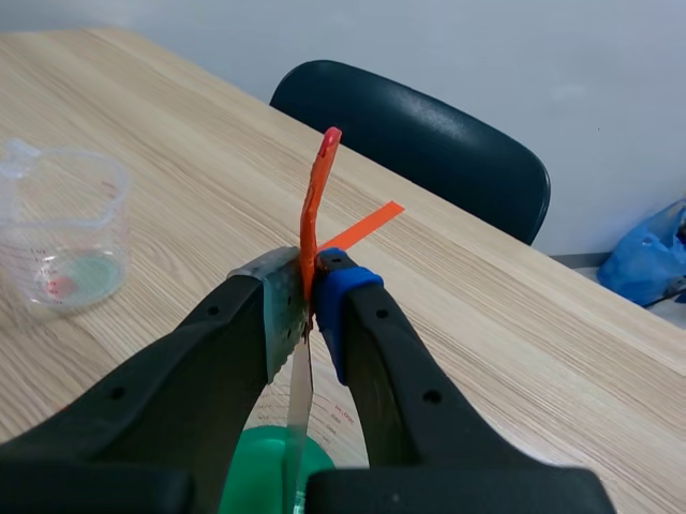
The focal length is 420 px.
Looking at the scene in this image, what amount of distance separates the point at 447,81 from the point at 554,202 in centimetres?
68.0

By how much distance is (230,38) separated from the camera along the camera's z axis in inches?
32.30

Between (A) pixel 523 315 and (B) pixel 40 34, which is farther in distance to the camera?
(B) pixel 40 34

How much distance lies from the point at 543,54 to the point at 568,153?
37.8 cm

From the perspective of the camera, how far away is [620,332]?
1.348ft

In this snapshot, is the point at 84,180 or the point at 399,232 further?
the point at 399,232

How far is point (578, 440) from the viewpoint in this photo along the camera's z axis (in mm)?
307

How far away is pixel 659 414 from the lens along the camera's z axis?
0.341 meters

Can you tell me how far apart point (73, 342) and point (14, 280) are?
5.4cm

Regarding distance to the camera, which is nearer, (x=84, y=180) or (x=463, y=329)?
(x=84, y=180)

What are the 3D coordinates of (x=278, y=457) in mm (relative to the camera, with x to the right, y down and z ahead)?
(-38, 110, 224)

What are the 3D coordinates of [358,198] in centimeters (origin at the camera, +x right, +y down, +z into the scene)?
(1.0, -6.5, 49.3)

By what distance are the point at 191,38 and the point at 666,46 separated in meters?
1.205

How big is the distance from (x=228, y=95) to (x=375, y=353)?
640mm

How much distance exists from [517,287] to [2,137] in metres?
0.562

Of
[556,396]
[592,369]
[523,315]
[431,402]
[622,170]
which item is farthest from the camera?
[622,170]

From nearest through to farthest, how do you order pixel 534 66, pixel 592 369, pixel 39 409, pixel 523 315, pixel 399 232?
pixel 39 409, pixel 592 369, pixel 523 315, pixel 399 232, pixel 534 66

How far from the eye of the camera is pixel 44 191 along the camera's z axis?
1.014 feet

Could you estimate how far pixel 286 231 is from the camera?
1.376 ft

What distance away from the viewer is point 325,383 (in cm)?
28.5

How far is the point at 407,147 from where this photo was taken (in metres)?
0.588

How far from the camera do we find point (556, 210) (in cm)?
147.6

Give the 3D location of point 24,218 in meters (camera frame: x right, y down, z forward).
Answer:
(-0.266, -0.029, 0.338)
